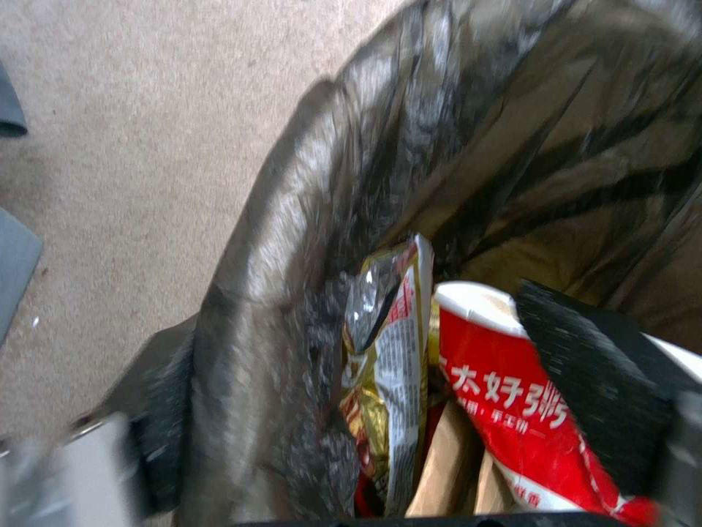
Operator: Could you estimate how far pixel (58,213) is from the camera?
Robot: 35.6 centimetres
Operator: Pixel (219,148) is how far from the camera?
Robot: 41.7 centimetres
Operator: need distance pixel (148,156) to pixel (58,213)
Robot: 9.6 centimetres
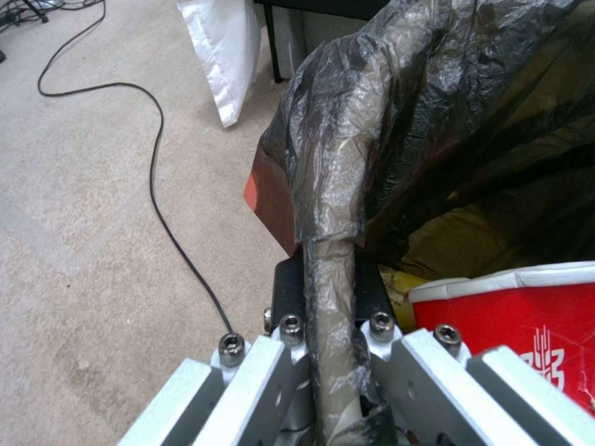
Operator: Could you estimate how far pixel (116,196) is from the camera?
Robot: 78.4 centimetres
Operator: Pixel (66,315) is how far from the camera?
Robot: 61.7 centimetres
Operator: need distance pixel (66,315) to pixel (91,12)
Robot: 134.2 centimetres
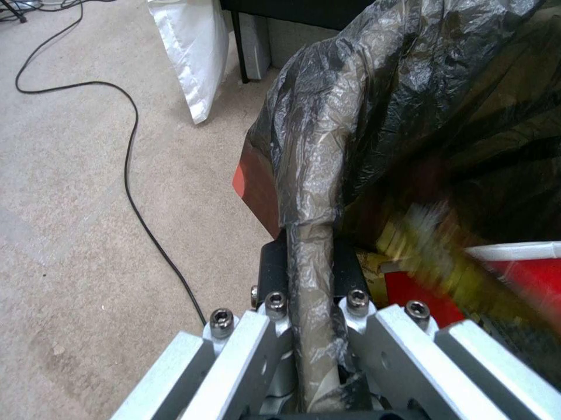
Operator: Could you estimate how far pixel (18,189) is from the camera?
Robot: 78.2 centimetres
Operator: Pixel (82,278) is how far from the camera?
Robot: 61.6 centimetres
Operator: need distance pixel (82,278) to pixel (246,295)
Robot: 36.8 centimetres
